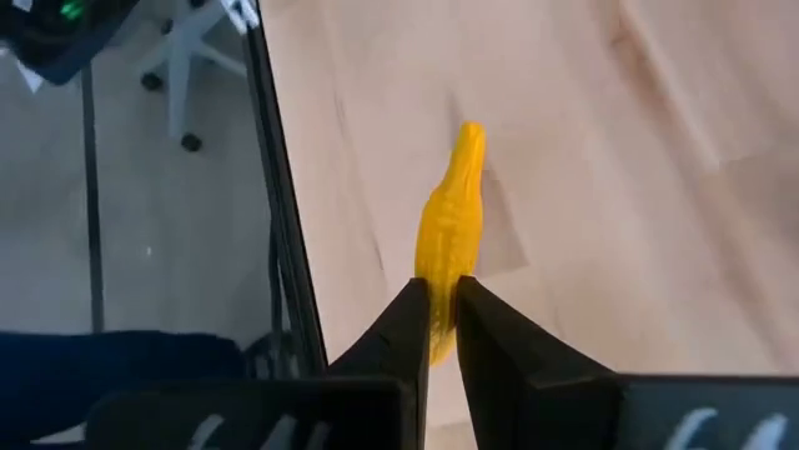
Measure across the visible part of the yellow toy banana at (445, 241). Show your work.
True span: about 1.6 cm
Edges: (418, 237), (478, 247)
Span in pixels = sqrt((478 - 418)^2 + (247 - 237)^2) = 61 px
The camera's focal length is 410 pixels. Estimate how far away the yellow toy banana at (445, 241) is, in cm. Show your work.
Depth = focal length * true span / span in pixels = 410 * 1.6 / 61 = 10.8 cm
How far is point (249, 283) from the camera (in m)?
1.32
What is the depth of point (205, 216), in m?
1.44
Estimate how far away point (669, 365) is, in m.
0.19
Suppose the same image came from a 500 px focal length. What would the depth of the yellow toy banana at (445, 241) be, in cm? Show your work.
Depth = focal length * true span / span in pixels = 500 * 1.6 / 61 = 13.1 cm
